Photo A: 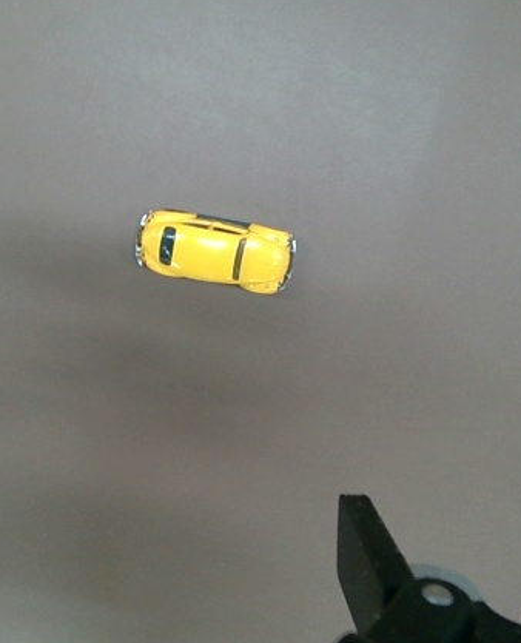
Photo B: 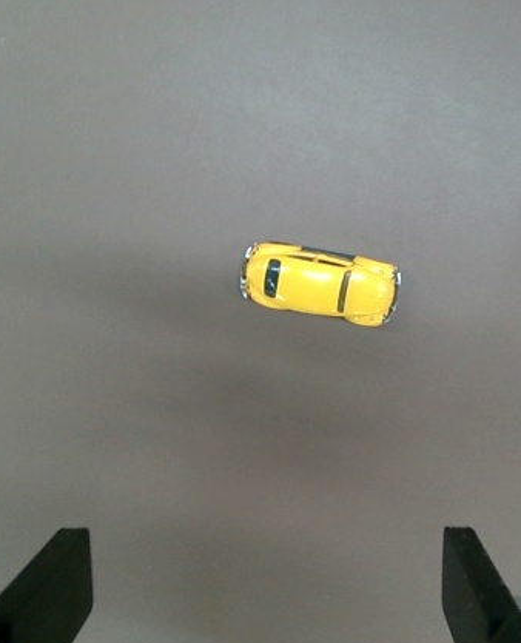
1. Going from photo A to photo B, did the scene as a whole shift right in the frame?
Yes
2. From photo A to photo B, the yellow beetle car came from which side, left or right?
Left
